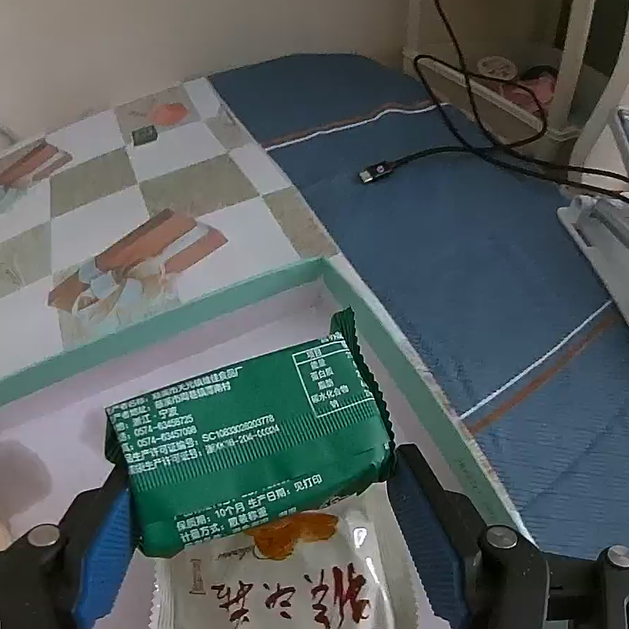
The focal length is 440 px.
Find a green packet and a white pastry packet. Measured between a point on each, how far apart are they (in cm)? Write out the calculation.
Green packet: at (229, 449), depth ≈ 10.1 cm
White pastry packet: at (277, 595), depth ≈ 11.8 cm
Offset across the image ≈ 5.5 cm
Depth offset = 11.8 - 10.1 = 1.7 cm
Distance = √(offset across the image² + depth offset²) = √(5.5² + 1.7²) = 5.8 cm
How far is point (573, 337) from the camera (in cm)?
18.6
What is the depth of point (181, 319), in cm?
17.9
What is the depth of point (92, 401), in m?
0.18
